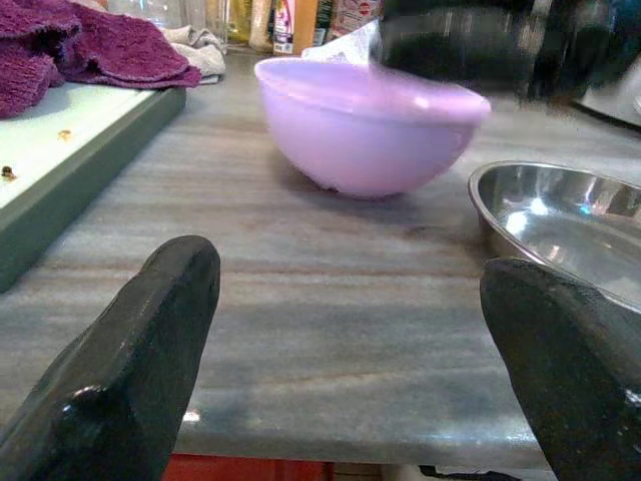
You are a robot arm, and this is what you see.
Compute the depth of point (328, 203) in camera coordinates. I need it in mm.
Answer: Roughly 245 mm.
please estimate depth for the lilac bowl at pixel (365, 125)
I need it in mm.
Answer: Roughly 182 mm.
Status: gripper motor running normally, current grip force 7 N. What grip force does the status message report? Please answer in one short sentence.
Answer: The reported grip force is 7 N.
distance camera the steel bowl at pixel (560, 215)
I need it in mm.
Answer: Roughly 246 mm.
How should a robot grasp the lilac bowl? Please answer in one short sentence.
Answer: It should grip the bowl gently by its rim and keep it level.
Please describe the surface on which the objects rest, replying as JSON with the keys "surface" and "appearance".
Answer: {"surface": "countertop", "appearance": "grey with streaks"}
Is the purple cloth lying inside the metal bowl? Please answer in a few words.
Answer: No, it is not.
